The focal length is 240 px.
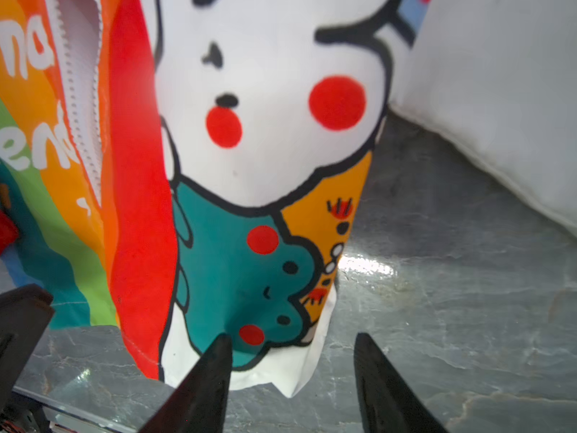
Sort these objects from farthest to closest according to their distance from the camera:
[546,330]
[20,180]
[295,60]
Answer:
1. [20,180]
2. [546,330]
3. [295,60]

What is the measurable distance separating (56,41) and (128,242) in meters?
0.092

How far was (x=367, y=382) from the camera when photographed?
0.068 meters

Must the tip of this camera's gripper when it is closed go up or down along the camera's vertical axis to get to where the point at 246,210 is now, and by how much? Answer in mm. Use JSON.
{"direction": "up", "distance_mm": 49}

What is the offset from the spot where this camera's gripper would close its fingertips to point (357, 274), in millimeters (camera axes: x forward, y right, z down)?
(38, 38, -18)

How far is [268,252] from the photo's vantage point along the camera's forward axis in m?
0.077

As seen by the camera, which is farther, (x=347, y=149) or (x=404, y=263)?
(x=404, y=263)

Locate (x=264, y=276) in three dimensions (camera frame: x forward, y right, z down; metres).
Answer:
(0.082, -0.008, 0.019)

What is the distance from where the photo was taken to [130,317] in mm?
133

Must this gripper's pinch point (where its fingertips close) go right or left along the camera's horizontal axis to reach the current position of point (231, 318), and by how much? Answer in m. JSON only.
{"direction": "left", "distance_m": 0.022}

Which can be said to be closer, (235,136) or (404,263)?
(235,136)

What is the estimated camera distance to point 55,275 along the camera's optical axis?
19.4 cm

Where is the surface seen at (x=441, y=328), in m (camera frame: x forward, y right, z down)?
(0.129, 0.081, 0.055)

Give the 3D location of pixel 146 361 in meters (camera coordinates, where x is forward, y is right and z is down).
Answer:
(0.143, -0.081, 0.078)

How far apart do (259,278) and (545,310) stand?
134 mm

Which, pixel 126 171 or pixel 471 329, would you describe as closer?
pixel 126 171

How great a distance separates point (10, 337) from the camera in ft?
0.427

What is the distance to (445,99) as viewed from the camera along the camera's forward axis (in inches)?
3.88

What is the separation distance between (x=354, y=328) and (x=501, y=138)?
114 millimetres

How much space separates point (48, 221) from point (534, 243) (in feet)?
0.894

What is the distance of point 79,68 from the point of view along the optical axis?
11.2 centimetres

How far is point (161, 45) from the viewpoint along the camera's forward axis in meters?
0.060

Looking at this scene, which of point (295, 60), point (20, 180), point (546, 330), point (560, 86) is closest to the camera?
point (295, 60)

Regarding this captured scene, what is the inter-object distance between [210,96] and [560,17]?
12.3cm

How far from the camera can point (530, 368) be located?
122 millimetres

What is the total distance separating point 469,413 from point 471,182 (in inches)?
4.93

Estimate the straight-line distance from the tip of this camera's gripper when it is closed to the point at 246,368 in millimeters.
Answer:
24
